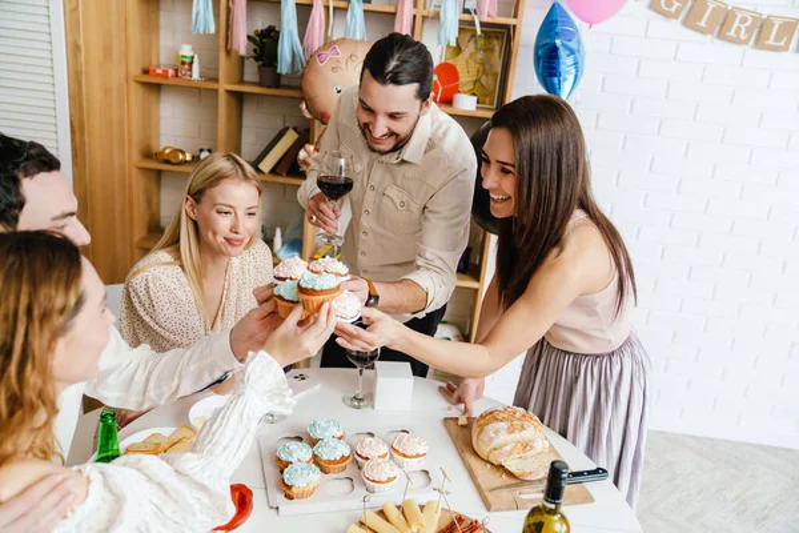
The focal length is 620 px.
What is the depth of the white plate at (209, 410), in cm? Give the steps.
Edges: (193, 428), (230, 394)
Actual size ≈ 13.9 cm
Size in pixels = √((230 - 193)² + (428 - 394)²) = 50 px
Depth = focal length · actual size / size in pixels = 620 · 13.9 / 50 = 172.4 cm
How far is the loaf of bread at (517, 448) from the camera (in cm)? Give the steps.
Edges: (471, 443), (550, 443)
Actual size ≈ 20.3 cm
Size in pixels = 550 - 471 = 79 px
Depth = focal length · actual size / size in pixels = 620 · 20.3 / 79 = 159.3 cm
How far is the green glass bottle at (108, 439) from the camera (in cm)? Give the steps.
Edges: (112, 409), (106, 463)
Actual size ≈ 12.5 cm
Size in pixels = √((112 - 106)² + (463 - 409)²) = 54 px
Depth = focal length · actual size / size in pixels = 620 · 12.5 / 54 = 143.5 cm
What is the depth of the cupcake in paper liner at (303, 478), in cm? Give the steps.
Edges: (280, 480), (320, 480)
Actual size ≈ 9.4 cm
Size in pixels = 320 - 280 = 40 px
Depth = focal length · actual size / size in pixels = 620 · 9.4 / 40 = 145.7 cm
